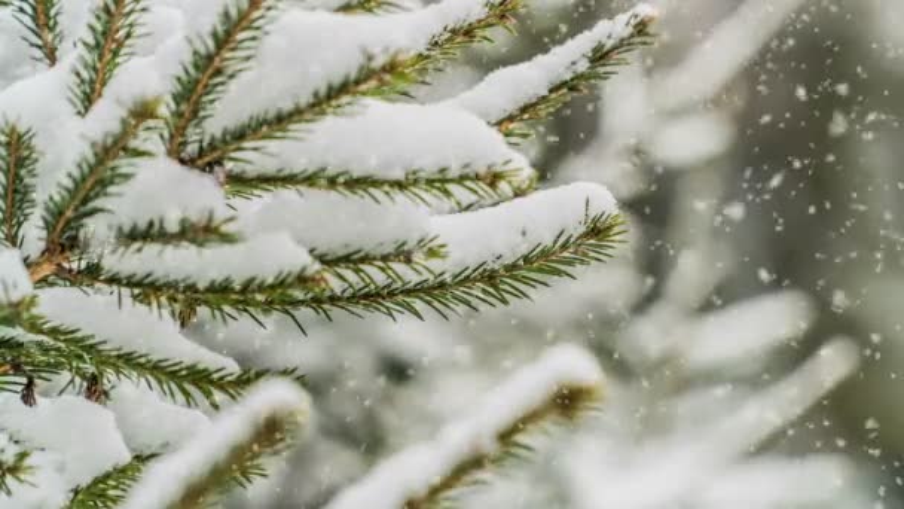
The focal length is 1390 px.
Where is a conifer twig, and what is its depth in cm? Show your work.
Pixel: (95, 177)
Endpoints: (33, 273), (155, 100)
Span in pixels = sqrt((155 - 33)^2 + (273 - 100)^2) = 212 px
Real span ≈ 6.2 cm
Distance from the camera = focal length * real span / span in pixels = 1390 * 6.2 / 212 = 40.7 cm
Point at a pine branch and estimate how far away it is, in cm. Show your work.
Pixel: (367, 286)
Endpoints: (78, 282), (608, 255)
Span in pixels = sqrt((608 - 78)^2 + (282 - 255)^2) = 531 px
Real span ≈ 17.4 cm
Distance from the camera = focal length * real span / span in pixels = 1390 * 17.4 / 531 = 45.5 cm
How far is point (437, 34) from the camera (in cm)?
44.7
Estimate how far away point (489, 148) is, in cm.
42.9
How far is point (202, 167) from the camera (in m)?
0.42
